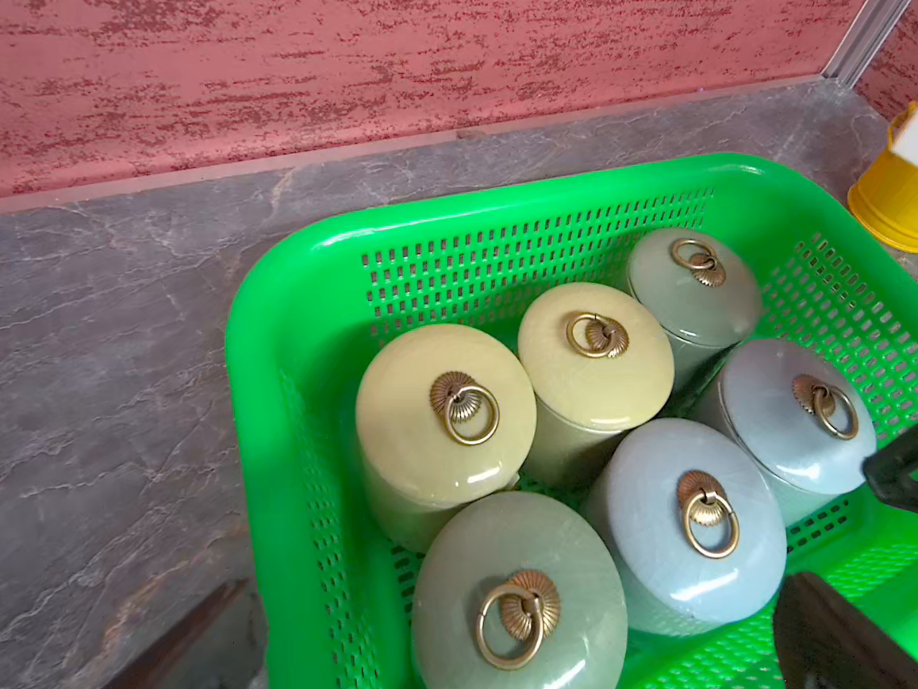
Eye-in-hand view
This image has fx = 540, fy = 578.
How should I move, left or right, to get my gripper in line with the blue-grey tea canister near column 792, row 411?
right
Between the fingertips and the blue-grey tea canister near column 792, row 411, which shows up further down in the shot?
the fingertips
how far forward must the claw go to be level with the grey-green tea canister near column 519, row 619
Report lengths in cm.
5.6
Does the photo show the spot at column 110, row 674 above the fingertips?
no
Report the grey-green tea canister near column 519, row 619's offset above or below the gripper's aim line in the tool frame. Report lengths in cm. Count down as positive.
8.9
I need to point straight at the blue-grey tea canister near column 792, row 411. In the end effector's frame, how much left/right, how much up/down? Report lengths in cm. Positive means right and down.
[13.6, 7.9]
